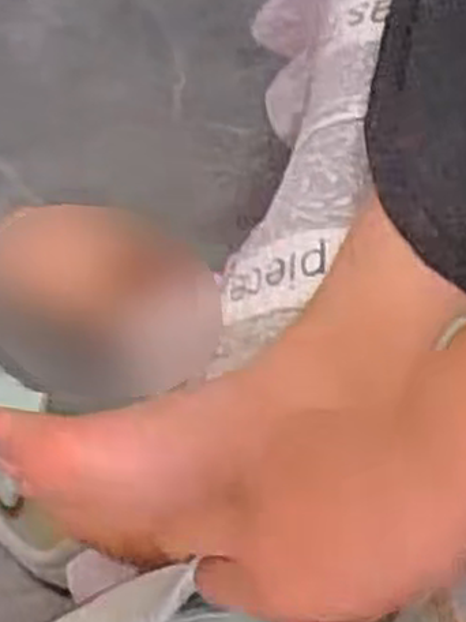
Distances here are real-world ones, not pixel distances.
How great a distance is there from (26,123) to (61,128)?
3.4 centimetres

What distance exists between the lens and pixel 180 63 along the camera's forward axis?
3.452ft

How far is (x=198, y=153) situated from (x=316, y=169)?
51.6 cm

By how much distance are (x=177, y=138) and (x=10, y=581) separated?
0.453 m

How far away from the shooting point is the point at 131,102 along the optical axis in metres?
1.036

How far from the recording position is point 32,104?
1010 millimetres

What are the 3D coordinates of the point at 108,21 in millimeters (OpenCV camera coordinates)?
(-124, -283, 1062)

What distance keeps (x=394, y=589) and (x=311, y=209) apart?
23.7 cm

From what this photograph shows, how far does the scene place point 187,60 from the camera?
1.054 meters

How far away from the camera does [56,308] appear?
874 millimetres

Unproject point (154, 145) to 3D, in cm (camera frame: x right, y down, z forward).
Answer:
(-7.6, -15.8, 102.4)

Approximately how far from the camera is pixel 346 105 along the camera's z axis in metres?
0.522

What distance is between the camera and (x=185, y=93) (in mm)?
1044

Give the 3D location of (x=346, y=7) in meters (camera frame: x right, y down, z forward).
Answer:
(0.058, -0.154, 0.557)

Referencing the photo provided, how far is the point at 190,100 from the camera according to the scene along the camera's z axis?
1040 millimetres

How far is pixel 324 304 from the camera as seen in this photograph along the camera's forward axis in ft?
1.480

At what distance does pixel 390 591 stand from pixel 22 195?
73.8 cm
